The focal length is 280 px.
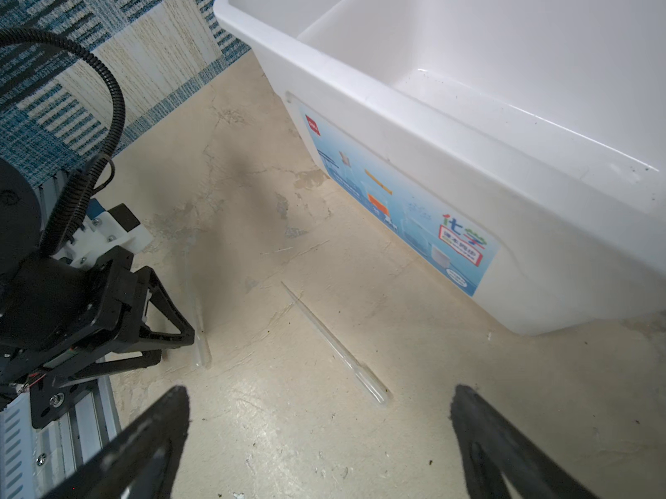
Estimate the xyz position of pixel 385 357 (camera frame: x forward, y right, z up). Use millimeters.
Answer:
(239, 43, -85)

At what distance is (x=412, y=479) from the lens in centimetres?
20.3

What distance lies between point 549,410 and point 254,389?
226 millimetres

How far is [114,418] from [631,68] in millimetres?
531

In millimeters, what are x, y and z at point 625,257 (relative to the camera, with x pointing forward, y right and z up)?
(75, 75, -2)

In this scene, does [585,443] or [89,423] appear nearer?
[585,443]

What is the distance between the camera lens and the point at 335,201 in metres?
0.316

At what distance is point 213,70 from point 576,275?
64.9 centimetres

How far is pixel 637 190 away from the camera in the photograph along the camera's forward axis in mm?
244

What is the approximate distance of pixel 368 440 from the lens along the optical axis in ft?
0.715

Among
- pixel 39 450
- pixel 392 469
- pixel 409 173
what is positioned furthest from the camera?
pixel 39 450

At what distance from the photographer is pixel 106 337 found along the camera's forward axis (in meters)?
0.185

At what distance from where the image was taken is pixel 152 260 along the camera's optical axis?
0.347 metres

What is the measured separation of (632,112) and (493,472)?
0.299 meters

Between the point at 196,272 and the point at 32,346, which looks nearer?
the point at 32,346

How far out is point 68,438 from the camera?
0.901ft

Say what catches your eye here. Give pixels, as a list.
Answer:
- clear dropper (336,346)

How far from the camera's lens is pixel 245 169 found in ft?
1.224
